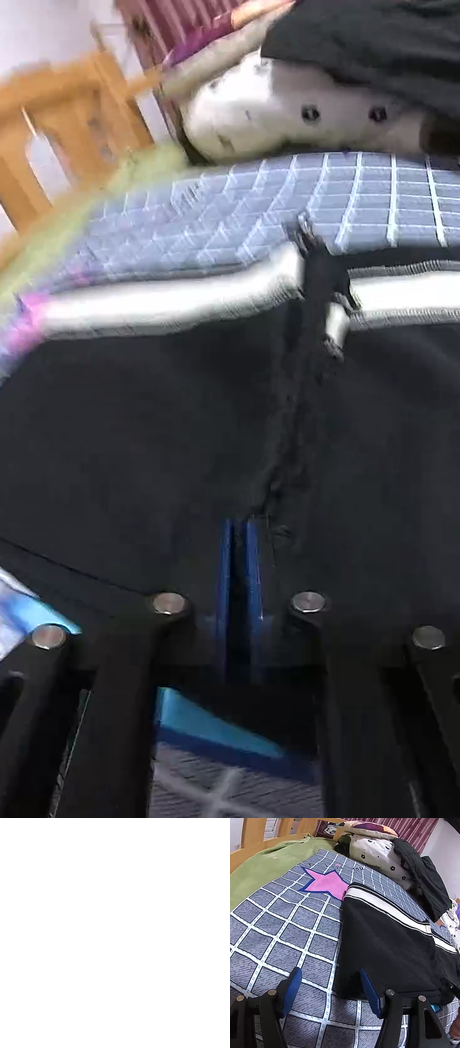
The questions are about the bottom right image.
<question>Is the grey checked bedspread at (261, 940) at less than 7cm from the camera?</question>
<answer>no</answer>
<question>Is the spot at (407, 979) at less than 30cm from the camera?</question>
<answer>yes</answer>
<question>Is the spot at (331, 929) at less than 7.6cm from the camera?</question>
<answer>no</answer>
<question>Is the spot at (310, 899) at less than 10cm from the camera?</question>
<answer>no</answer>
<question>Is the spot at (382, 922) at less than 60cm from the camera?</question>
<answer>yes</answer>
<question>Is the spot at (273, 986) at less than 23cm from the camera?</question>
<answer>yes</answer>
